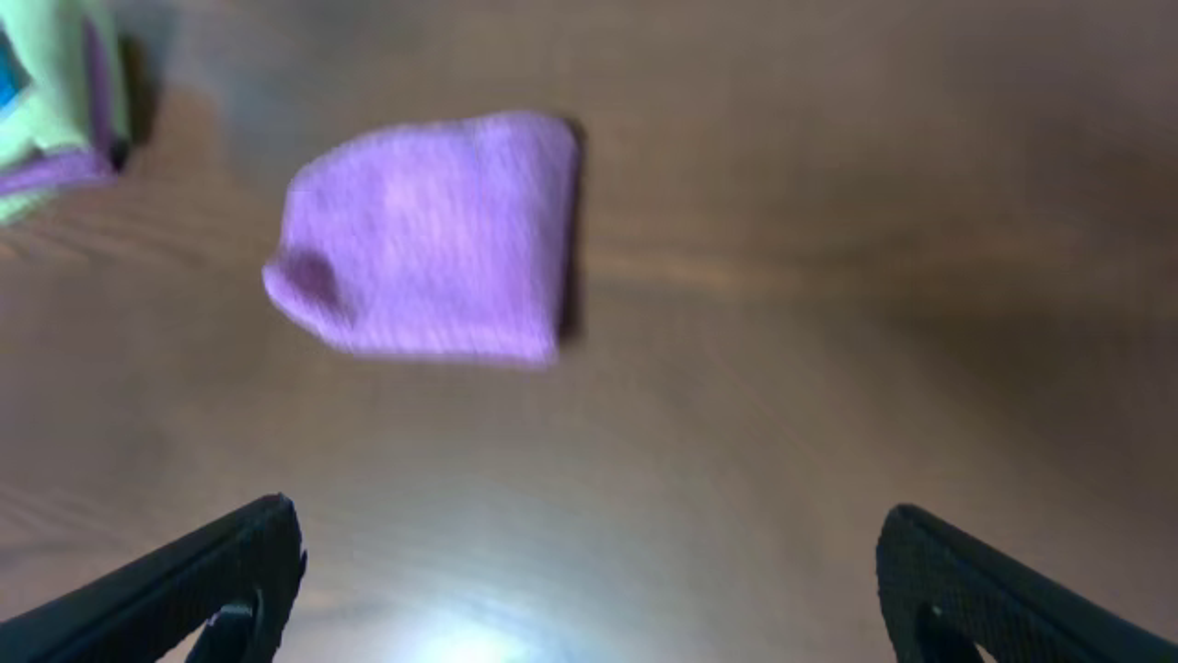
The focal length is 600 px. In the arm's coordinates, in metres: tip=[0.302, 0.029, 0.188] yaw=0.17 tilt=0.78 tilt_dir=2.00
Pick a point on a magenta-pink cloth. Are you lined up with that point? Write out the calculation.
Magenta-pink cloth: pixel (415, 269)
Where the gripper would land if lowered straight down: (689, 532)
Gap right in the picture ~ -0.135 m
Gap up in the picture ~ 0.130 m
Picture right, in the arm's axes = (cos(yaw), sin(yaw)) = (cos(0.17), sin(0.17)) = (0.986, 0.169)
Picture up, in the arm's axes = (-sin(yaw), cos(yaw)) = (-0.169, 0.986)
Move = gap right * picture right + gap up * picture up = -0.135 * (0.986, 0.169) + 0.130 * (-0.169, 0.986) = (-0.155, 0.105) m
New position = tip + move = (0.302, 0.029) + (-0.155, 0.105) = (0.147, 0.134) m
Distance to move = sqrt((-0.155)**2 + 0.105**2) = 0.187 m
Lined up (within 0.02 m)? 0.187 >= 0.02, so no
